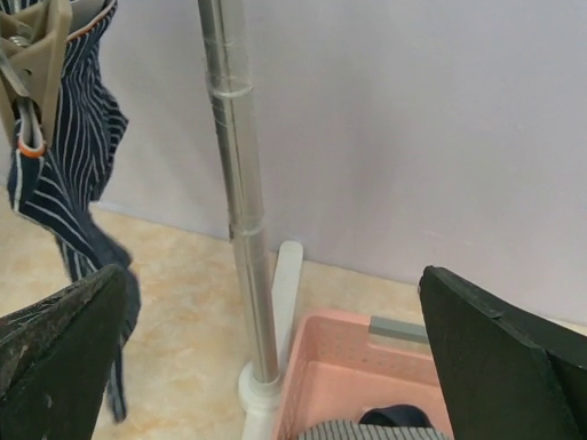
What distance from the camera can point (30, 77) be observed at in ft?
0.554

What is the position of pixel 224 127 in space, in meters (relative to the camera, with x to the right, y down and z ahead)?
(-0.036, -0.048, 0.257)

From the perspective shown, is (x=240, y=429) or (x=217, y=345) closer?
(x=240, y=429)

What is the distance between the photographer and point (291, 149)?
20.51 inches

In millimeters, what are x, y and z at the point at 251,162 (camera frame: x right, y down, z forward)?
(-24, -32, 279)

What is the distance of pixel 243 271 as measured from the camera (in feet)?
1.155

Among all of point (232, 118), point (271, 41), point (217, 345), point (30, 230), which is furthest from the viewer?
point (30, 230)

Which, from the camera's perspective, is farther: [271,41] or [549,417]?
[271,41]

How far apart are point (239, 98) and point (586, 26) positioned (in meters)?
0.282

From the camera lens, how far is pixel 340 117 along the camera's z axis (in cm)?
47.7

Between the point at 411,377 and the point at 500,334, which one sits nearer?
the point at 500,334

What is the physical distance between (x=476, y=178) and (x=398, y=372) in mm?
208

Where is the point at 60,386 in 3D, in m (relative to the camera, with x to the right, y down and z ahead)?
(-0.049, 0.035, 0.103)

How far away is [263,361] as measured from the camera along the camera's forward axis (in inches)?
17.26

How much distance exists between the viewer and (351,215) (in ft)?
1.834

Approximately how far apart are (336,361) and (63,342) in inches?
17.40

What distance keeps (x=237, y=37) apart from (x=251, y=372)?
1.154ft

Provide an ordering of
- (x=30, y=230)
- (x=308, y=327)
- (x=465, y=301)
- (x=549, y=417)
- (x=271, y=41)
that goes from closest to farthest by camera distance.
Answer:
1. (x=549, y=417)
2. (x=465, y=301)
3. (x=271, y=41)
4. (x=308, y=327)
5. (x=30, y=230)

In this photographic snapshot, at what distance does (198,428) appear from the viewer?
0.481 metres

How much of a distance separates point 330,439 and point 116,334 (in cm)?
30.3

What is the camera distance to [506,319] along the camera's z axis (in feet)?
0.332

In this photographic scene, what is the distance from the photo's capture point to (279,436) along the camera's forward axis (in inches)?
16.15

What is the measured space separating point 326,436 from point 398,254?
0.794 feet
